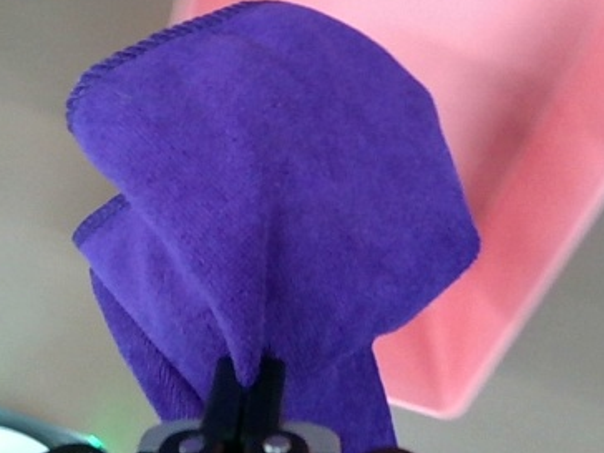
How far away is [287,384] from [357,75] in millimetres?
110

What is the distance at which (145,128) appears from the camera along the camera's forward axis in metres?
0.160

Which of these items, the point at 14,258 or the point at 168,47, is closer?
the point at 168,47

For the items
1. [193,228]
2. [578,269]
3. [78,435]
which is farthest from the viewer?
[78,435]

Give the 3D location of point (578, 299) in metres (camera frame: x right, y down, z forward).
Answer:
(0.215, 0.056, 0.508)

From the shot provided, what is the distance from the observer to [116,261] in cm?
17.8

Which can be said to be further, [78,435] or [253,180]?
[78,435]

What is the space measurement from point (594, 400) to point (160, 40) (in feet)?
1.731

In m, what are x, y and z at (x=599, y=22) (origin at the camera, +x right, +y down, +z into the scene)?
(0.183, -0.125, 0.383)

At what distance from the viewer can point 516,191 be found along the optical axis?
0.440m

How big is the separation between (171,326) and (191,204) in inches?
1.22

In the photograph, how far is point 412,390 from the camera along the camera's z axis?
45.6 centimetres

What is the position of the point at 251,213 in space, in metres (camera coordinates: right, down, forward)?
(-0.013, -0.004, 0.162)

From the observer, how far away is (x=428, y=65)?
1.334 ft

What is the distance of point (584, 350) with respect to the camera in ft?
1.762

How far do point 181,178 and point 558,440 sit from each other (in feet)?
1.814

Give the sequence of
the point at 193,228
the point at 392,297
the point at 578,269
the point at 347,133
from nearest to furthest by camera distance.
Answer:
1. the point at 193,228
2. the point at 392,297
3. the point at 347,133
4. the point at 578,269

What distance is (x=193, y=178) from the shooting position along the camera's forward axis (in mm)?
159

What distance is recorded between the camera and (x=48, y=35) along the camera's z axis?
0.413 metres

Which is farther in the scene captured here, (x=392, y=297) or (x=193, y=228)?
(x=392, y=297)

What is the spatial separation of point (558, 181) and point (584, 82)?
63 mm

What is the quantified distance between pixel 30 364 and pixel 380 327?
1.679 feet

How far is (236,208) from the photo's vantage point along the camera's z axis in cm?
16.0
